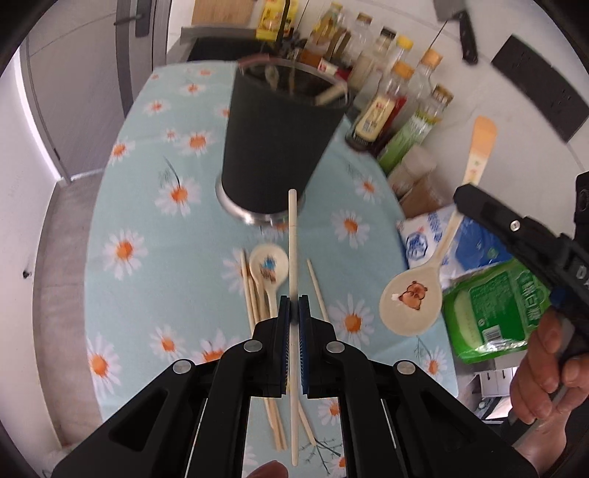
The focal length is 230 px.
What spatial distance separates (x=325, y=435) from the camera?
0.18 metres

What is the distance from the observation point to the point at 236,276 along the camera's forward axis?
235 mm

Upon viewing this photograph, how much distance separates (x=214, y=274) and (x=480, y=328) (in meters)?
0.37

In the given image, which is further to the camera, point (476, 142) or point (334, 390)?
point (476, 142)

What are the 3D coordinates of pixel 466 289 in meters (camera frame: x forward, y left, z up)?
(0.270, -0.259, -0.067)

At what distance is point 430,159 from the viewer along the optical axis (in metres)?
0.31

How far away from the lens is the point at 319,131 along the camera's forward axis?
167 mm

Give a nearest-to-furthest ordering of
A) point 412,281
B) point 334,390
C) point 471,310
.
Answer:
1. point 334,390
2. point 412,281
3. point 471,310

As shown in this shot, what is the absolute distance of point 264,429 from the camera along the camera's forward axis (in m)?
0.17

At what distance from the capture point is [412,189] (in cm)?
33.5

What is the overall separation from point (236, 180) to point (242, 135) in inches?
2.33

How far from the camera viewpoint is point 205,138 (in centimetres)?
30.9

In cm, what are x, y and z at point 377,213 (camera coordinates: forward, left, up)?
(34.0, -12.9, 5.1)

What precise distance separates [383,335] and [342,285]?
8.3cm

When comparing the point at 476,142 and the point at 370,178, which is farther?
the point at 370,178

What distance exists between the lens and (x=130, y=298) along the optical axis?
0.19 m

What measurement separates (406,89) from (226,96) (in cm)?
34.6

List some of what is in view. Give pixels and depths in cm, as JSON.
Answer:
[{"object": "printed bowl", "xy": [269, 267], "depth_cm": 24.6}, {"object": "single pale cream chopstick", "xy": [293, 235], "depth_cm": 13.8}, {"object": "daisy-print counter", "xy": [147, 206], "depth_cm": 23.4}]
